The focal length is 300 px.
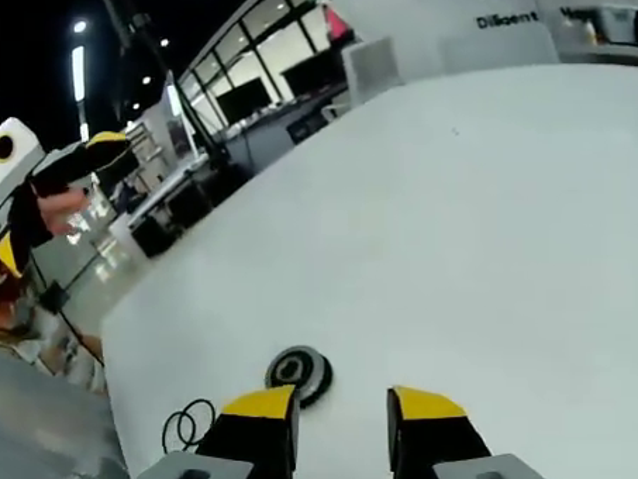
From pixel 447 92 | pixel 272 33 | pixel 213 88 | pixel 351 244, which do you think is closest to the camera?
pixel 351 244

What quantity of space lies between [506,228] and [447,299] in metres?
0.084

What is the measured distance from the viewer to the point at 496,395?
0.385ft

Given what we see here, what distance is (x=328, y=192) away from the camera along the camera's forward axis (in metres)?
0.425

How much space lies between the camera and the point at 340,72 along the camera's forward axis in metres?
2.614

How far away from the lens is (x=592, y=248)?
14.4cm

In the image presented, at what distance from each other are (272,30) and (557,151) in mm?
3819

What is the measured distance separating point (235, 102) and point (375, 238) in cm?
262.1

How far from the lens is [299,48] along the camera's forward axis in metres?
3.025

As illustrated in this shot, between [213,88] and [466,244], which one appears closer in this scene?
[466,244]

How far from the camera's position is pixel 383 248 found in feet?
0.858

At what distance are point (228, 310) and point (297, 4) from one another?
3558mm

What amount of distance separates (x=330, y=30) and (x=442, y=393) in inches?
99.68

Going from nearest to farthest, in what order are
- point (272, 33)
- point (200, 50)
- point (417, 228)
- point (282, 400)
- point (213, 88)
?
point (282, 400), point (417, 228), point (272, 33), point (200, 50), point (213, 88)

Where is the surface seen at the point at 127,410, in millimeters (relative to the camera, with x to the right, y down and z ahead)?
(-209, 180, 230)

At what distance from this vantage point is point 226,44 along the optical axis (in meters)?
3.498

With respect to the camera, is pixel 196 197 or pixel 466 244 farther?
pixel 196 197

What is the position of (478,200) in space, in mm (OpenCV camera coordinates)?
(149, -37, 251)

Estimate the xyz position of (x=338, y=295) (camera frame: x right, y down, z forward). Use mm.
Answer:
(16, 46, 240)

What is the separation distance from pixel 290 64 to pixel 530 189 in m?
3.742

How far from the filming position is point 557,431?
0.083 meters

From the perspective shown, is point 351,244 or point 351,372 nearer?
point 351,372

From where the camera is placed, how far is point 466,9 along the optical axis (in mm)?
1465
